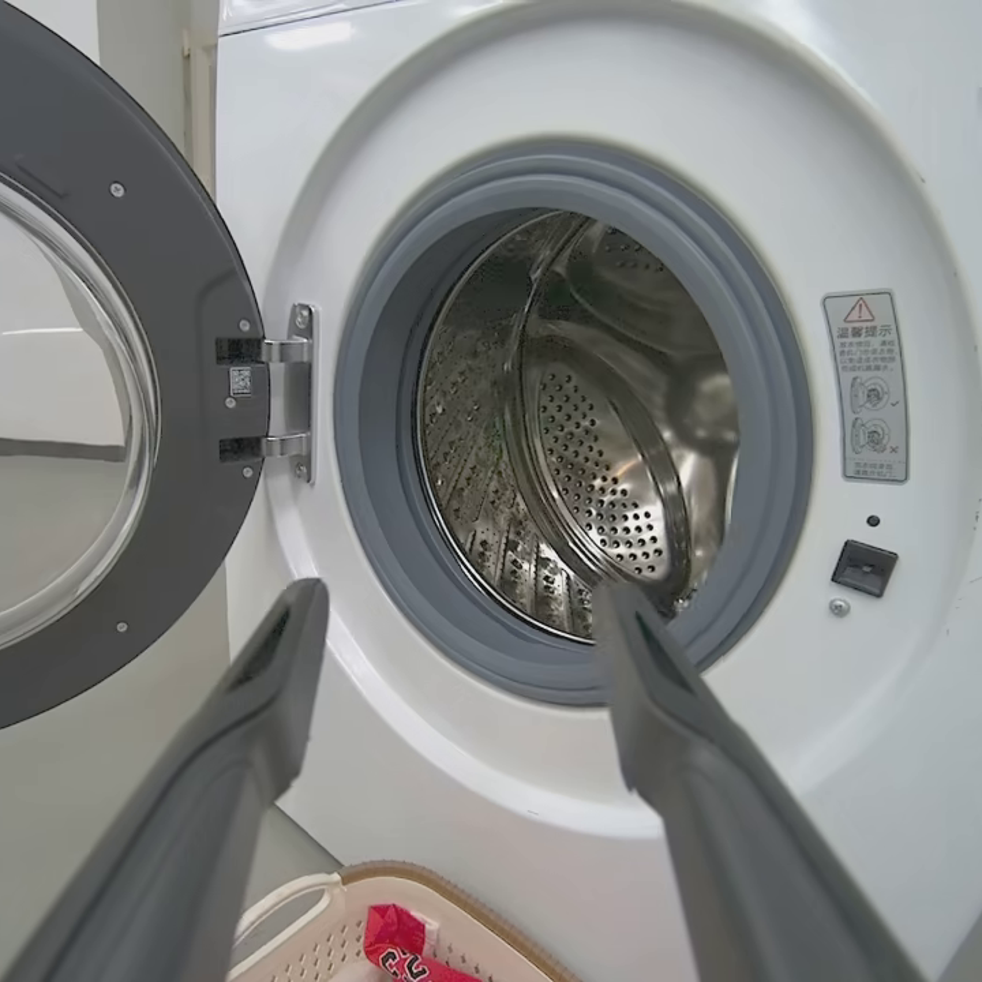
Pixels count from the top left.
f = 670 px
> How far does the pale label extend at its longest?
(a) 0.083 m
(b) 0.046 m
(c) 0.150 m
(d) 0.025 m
(a)
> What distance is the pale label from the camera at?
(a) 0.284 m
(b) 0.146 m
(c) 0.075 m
(a)
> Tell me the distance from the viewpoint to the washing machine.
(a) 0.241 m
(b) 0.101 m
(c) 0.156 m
(a)
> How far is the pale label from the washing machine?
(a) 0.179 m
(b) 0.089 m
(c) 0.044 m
(b)
